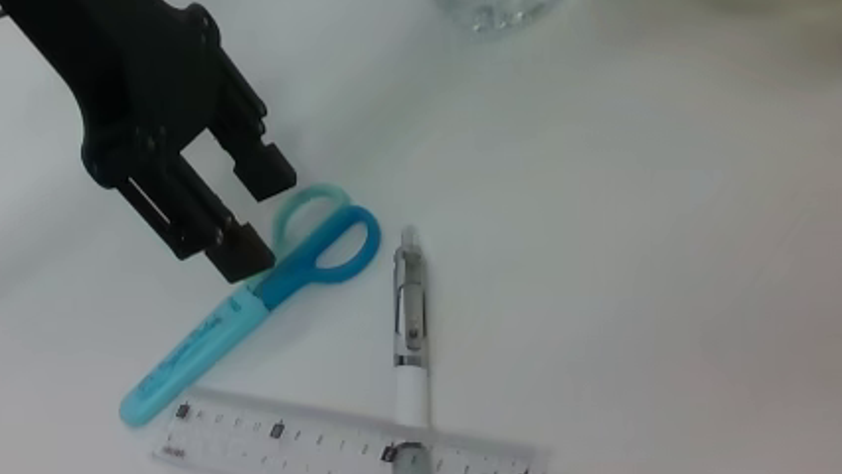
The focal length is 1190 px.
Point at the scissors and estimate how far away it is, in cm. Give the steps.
Pixel: (267, 291)
Edge pixels: (135, 425), (355, 206)
Span in the image = sqrt((355 - 135)^2 + (425 - 206)^2) = 310 px
Real span ≈ 11.9 cm
Distance = focal length * real span / span in the image = 1190 * 11.9 / 310 = 45.7 cm
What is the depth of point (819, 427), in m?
0.34
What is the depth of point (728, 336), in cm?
36.7
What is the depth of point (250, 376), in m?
0.45
